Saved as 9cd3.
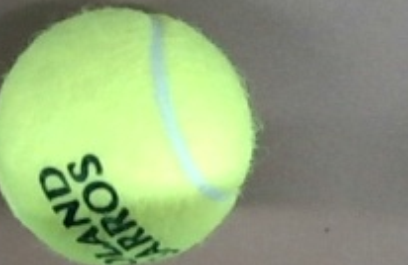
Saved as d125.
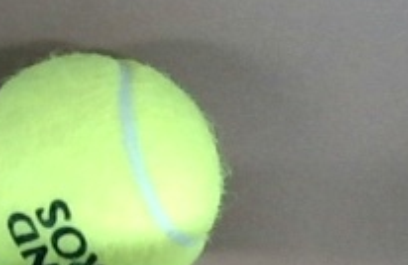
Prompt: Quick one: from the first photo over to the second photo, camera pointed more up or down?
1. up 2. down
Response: 1

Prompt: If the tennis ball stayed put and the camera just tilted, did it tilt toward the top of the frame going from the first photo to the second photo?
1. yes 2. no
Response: 1

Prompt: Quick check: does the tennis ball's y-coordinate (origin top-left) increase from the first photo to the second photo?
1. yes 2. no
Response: 1

